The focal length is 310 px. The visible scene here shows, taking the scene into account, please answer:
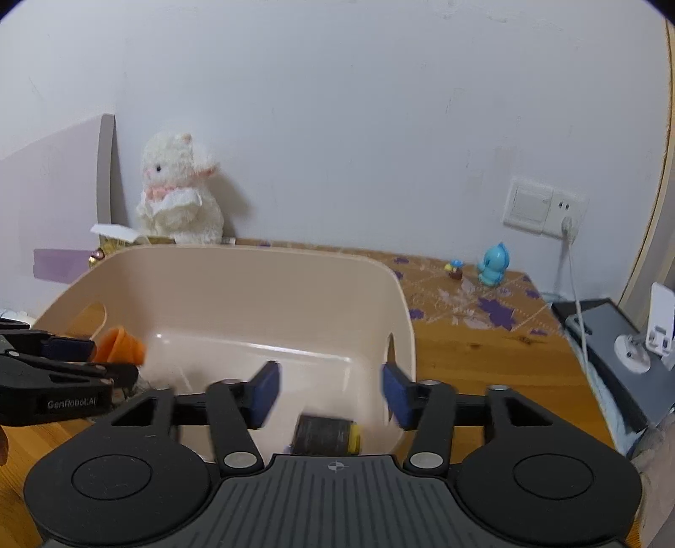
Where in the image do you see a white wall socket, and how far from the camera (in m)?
(541, 208), 0.474 m

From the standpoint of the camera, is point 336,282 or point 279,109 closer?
point 336,282

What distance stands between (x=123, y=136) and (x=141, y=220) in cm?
24.5

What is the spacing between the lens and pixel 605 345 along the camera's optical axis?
412 millimetres

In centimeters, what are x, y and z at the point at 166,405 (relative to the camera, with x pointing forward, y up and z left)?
(7.5, -3.1, 4.8)

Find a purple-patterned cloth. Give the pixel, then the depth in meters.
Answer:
(464, 304), 0.440 meters

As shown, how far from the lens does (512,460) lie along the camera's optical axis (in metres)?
0.052

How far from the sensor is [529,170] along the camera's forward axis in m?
0.446

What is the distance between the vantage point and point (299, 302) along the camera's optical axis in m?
0.309

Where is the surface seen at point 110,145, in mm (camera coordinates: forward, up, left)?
(482, 321, 481)

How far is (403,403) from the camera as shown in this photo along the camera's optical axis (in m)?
0.098

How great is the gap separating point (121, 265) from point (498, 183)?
1.871 ft

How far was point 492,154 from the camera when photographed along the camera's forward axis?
446 mm

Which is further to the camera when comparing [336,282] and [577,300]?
[577,300]

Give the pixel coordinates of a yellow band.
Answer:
(354,438)

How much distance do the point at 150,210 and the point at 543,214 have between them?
0.686 meters

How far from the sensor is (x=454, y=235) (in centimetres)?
53.7

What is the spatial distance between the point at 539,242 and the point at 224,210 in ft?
2.013

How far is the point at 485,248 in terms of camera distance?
539mm

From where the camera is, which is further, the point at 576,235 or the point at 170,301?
the point at 576,235
